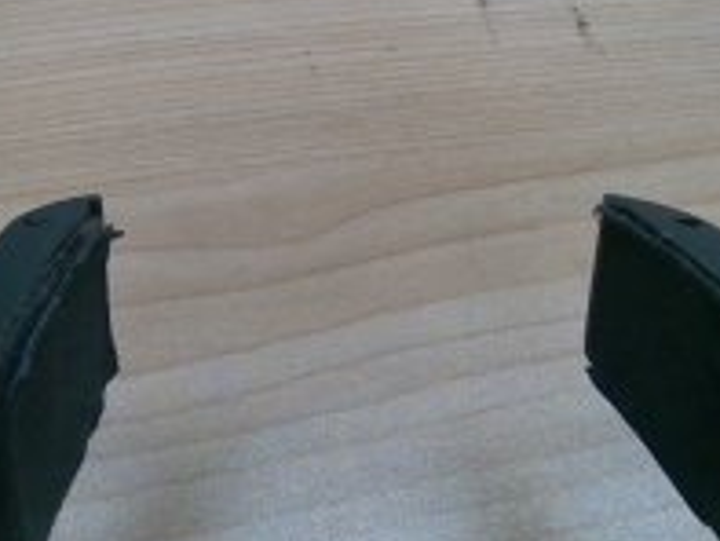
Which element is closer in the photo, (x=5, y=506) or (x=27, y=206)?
(x=5, y=506)

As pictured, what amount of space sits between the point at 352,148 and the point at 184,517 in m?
0.088

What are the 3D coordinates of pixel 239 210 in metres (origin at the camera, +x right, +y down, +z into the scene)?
(-0.027, -0.013, 0.172)

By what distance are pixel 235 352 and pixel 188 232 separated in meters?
0.030

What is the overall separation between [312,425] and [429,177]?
0.063 meters

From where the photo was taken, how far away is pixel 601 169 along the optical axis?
0.182m

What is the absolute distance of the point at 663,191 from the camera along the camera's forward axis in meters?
0.180

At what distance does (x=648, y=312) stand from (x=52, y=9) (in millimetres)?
174

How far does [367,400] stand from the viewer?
0.495 feet

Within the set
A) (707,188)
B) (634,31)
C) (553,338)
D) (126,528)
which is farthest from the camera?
(634,31)

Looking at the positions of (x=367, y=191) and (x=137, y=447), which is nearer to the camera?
(x=137, y=447)

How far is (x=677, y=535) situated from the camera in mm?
142

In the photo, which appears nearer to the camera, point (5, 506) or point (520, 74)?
point (5, 506)

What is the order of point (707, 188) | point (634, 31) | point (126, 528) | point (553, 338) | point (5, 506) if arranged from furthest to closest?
point (634, 31)
point (707, 188)
point (553, 338)
point (126, 528)
point (5, 506)

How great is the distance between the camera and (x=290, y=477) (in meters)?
0.143

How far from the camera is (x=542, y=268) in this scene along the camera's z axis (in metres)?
0.168

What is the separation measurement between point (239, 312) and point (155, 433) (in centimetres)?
2.9

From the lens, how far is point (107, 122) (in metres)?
0.182

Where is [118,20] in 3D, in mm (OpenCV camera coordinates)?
(-64, -66, 201)

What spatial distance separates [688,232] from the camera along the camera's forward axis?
94 mm

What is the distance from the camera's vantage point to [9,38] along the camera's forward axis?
195 millimetres

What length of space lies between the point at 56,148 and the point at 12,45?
0.128 feet

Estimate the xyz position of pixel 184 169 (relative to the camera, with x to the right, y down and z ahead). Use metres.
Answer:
(-0.040, -0.023, 0.176)
